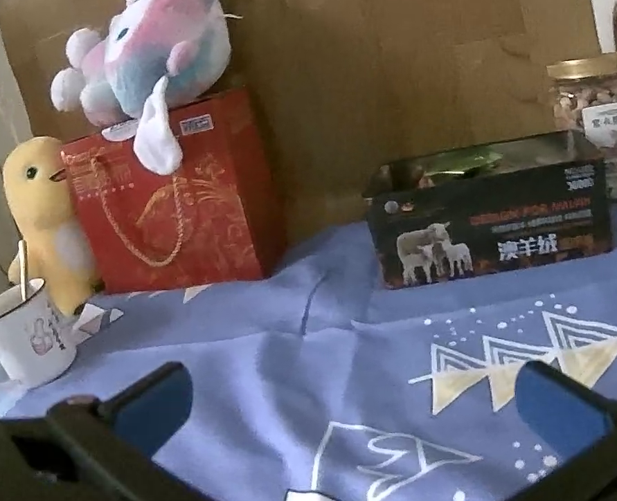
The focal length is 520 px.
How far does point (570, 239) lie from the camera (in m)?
0.387

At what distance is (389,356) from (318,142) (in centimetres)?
33.5

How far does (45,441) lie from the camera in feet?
0.285

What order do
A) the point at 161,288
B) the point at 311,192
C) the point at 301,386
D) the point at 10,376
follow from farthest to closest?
the point at 311,192, the point at 161,288, the point at 10,376, the point at 301,386

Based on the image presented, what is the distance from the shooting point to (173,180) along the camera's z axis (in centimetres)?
52.4

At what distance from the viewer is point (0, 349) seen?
44.1cm

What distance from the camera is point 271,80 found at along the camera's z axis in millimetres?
593

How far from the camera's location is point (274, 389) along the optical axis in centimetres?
35.1

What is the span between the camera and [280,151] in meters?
0.627

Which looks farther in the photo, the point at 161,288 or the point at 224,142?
the point at 161,288

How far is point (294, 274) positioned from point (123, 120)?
255 millimetres

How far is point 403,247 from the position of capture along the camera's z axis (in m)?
0.428

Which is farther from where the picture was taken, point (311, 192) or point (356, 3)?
point (311, 192)

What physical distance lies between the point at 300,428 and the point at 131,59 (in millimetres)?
373

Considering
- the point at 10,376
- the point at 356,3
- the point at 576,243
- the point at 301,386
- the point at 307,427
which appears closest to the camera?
the point at 307,427

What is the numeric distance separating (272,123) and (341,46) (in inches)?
4.97

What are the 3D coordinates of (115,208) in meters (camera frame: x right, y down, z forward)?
(-0.218, -0.046, 0.553)

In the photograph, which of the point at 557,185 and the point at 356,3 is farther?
the point at 356,3

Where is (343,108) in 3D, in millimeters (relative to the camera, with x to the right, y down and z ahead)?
(40, -167, 594)

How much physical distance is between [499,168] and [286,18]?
1.000 feet

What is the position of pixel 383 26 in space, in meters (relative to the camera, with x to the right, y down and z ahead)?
(0.082, -0.254, 0.541)

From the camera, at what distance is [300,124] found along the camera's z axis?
61.0 centimetres

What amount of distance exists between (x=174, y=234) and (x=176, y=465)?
0.293 meters
